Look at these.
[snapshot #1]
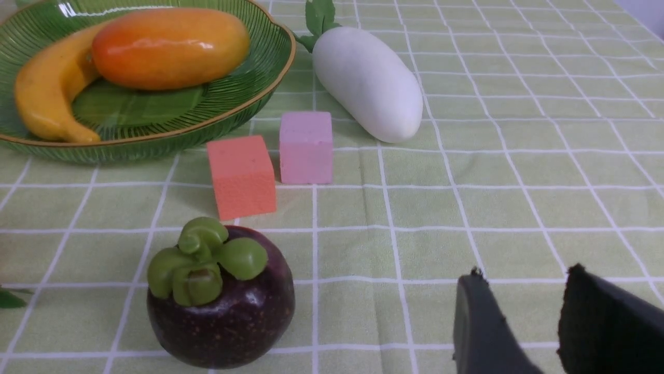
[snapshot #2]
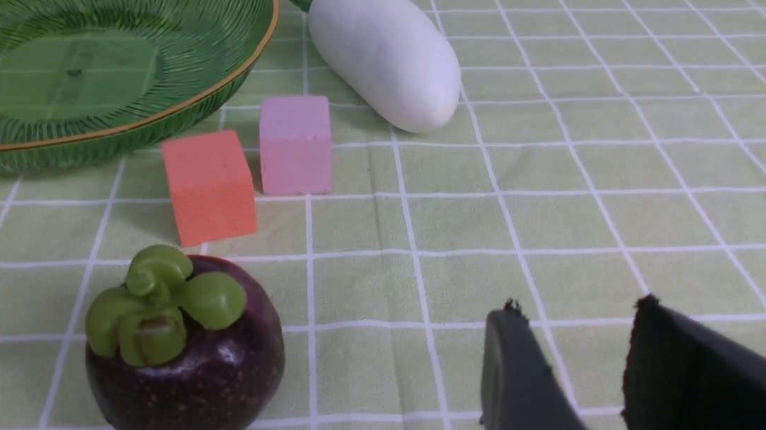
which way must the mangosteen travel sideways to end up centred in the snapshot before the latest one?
right

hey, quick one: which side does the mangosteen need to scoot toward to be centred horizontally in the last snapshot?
right

